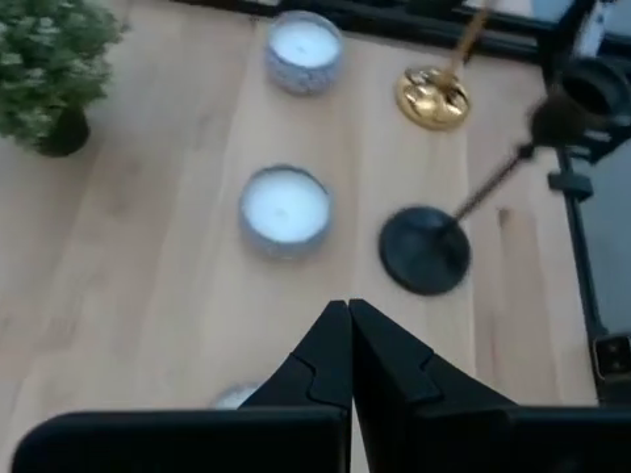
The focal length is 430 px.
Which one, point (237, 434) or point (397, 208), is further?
point (397, 208)

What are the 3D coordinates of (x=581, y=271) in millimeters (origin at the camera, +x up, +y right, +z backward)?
(-41, 314, -507)

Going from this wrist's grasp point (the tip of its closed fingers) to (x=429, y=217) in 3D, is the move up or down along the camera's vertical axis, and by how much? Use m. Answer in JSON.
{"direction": "up", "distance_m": 0.034}

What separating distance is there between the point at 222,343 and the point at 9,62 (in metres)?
0.26

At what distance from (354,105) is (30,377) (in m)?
0.37

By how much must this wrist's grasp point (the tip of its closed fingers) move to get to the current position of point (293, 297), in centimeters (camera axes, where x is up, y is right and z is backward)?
(-2.1, -2.2, -17.6)

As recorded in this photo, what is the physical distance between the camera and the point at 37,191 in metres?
0.44

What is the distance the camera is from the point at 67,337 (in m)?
0.39

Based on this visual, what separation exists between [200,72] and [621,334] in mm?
558

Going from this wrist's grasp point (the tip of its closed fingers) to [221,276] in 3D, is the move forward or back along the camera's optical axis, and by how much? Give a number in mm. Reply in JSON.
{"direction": "forward", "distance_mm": 173}

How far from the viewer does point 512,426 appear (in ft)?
0.12

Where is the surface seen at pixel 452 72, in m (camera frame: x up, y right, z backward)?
(0.132, 0.110, -0.346)

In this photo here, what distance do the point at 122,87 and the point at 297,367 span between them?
538 millimetres

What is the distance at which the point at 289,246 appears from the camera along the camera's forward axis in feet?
0.88

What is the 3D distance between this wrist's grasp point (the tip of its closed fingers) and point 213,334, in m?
0.18

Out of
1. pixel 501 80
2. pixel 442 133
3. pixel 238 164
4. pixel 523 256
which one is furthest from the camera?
pixel 501 80

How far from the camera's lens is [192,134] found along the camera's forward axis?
49.8cm

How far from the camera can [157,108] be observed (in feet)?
1.66

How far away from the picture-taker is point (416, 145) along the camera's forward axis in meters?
0.35

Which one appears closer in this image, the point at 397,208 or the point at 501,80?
the point at 397,208

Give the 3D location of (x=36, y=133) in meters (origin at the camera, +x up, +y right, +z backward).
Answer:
(0.084, -0.226, -0.335)

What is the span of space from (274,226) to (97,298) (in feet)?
0.78

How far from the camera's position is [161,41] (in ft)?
1.80

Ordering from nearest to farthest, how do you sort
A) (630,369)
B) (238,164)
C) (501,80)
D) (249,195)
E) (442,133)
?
1. (249,195)
2. (238,164)
3. (442,133)
4. (630,369)
5. (501,80)

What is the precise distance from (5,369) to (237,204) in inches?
10.67

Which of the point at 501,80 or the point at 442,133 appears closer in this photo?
the point at 442,133

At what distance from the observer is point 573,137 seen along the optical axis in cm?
17.7
